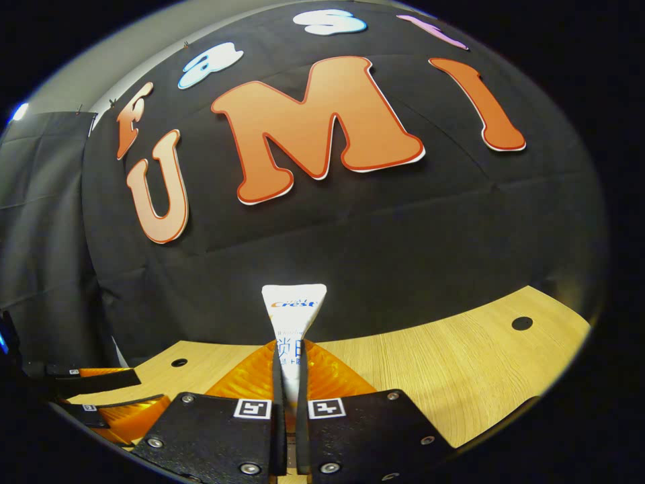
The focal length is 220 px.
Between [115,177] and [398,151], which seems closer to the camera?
[398,151]

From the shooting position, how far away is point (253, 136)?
34.7 centimetres

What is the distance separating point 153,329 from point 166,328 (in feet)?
0.189

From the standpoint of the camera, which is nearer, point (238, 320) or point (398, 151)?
point (398, 151)

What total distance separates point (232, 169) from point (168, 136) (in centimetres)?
24.8

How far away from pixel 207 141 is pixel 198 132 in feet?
0.152

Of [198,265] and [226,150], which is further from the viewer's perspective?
[198,265]

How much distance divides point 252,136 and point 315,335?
490 mm

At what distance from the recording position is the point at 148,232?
451 mm

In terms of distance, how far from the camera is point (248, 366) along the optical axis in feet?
0.311

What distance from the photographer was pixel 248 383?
0.077m

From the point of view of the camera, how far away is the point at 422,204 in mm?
336

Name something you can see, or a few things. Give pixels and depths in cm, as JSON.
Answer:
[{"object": "white toothpaste tube", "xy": [292, 315], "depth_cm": 14.5}]

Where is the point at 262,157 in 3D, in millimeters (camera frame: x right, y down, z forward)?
(-105, -178, 357)

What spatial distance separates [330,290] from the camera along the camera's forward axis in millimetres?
406

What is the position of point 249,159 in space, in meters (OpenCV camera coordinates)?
(-0.131, -0.178, 0.361)

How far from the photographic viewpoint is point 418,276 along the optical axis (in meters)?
0.371

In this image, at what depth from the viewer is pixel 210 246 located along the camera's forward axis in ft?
1.396
